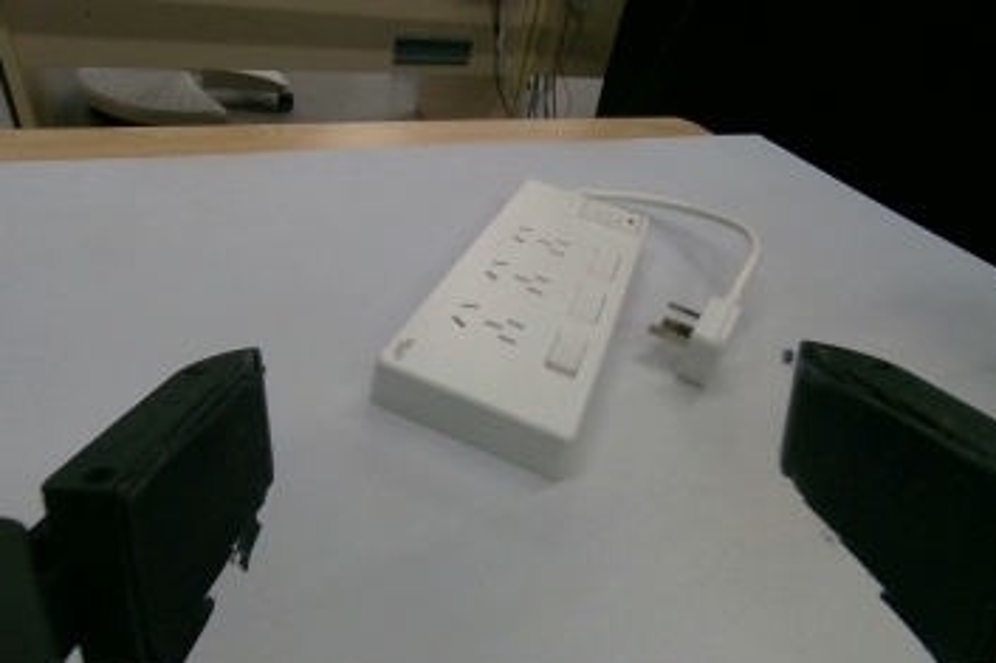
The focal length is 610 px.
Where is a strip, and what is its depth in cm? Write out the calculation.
Location: (506, 320)
Opposite edges: (432, 291), (604, 349)
Apparent span = √((604 - 432)² + (349 - 291)²) = 182 px
Physical span ≈ 8.4 cm
Depth = focal length × physical span / apparent span = 610 × 8.4 / 182 = 28.2 cm
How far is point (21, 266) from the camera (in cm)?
29.1
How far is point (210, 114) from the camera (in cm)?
161.4
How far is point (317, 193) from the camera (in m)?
0.391
